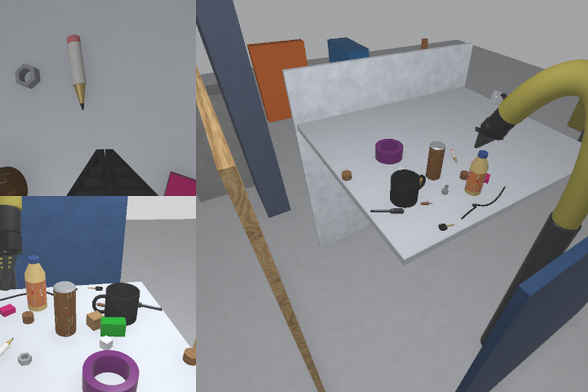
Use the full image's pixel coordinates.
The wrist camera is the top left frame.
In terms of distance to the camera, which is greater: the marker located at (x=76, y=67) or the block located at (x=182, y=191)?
The marker
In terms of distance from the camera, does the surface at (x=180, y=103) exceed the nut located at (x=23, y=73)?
No
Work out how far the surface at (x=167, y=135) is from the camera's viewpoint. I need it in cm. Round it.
25 cm
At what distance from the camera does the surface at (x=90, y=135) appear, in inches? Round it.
11 in
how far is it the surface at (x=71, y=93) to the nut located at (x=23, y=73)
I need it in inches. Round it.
3 in
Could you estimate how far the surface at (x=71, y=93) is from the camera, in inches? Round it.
11 in
